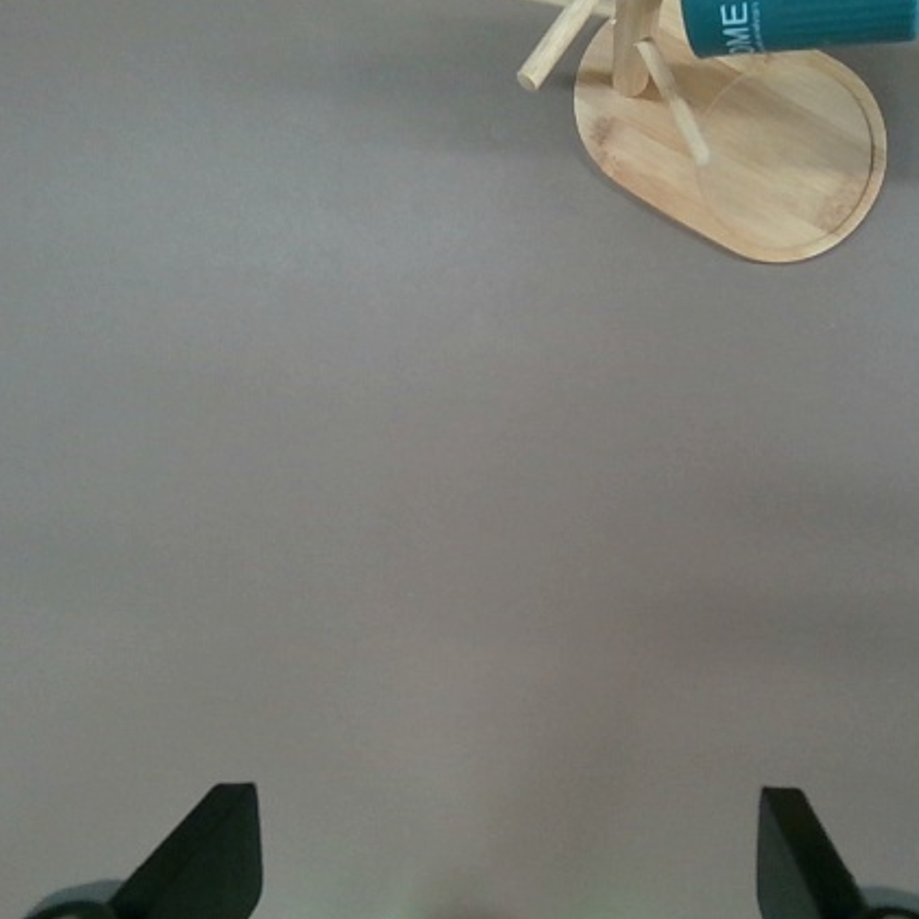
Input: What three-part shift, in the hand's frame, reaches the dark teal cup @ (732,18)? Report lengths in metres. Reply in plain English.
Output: Move the gripper 0.084 metres right, 0.261 metres up and 0.224 metres forward.
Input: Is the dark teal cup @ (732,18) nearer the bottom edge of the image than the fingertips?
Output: No.
